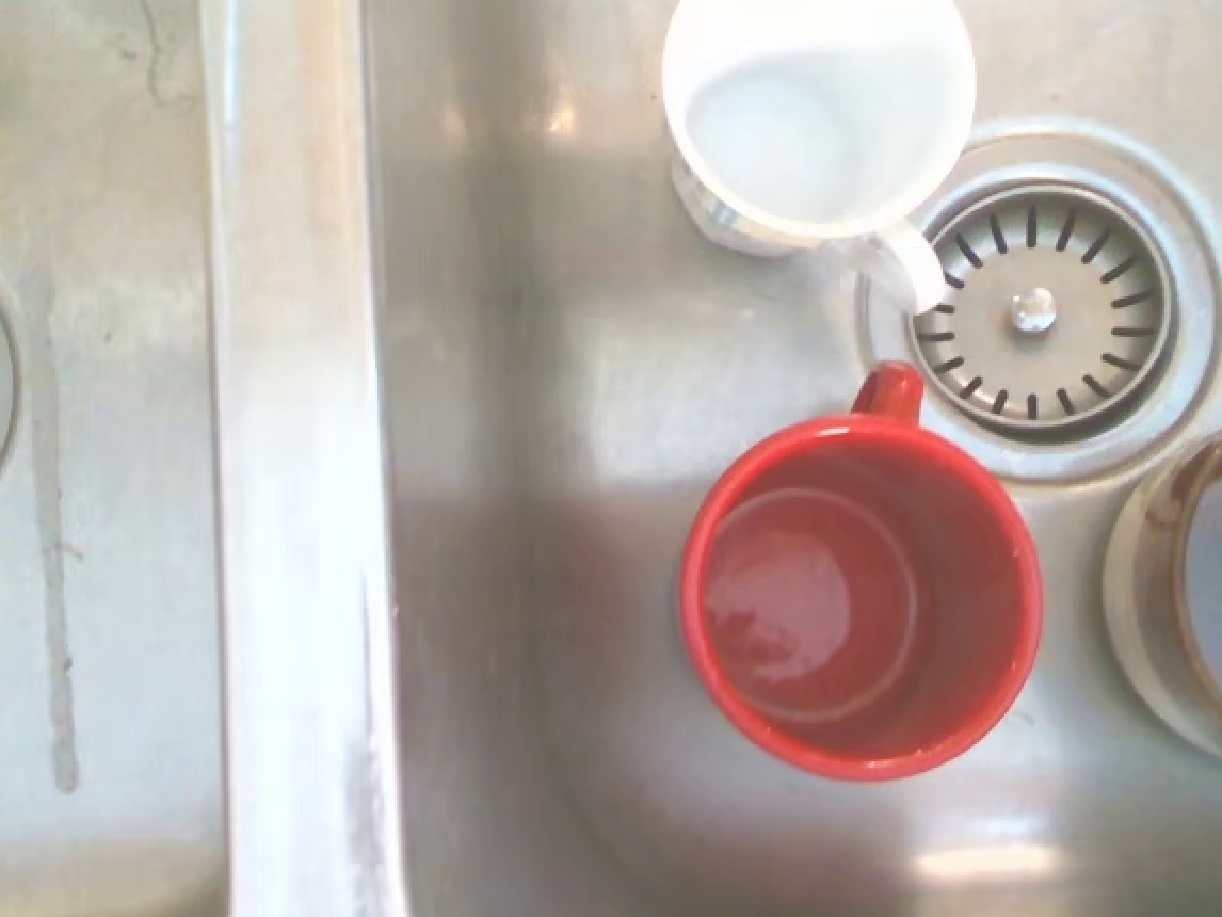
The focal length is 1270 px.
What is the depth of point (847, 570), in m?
0.418
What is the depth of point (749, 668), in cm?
41.4
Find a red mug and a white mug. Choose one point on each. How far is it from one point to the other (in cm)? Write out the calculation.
Red mug: at (858, 596), depth ≈ 41.8 cm
White mug: at (817, 84), depth ≈ 41.1 cm
Gap across the image ≈ 16.6 cm
Depth gap = 41.8 - 41.1 = 0.7 cm
Total distance = sqrt(gap across the image^2 + depth gap^2) = sqrt(16.6^2 + 0.7^2) = 16.6 cm
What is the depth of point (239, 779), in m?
0.222
